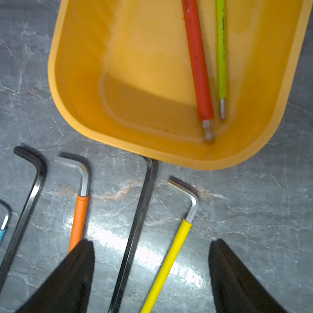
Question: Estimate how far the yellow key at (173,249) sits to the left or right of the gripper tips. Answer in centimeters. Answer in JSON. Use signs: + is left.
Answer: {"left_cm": -2.4}

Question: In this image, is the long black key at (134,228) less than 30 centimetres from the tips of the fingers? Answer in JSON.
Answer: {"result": true}

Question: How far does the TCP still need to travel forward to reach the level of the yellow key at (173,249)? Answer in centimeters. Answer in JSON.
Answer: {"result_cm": 6.4}

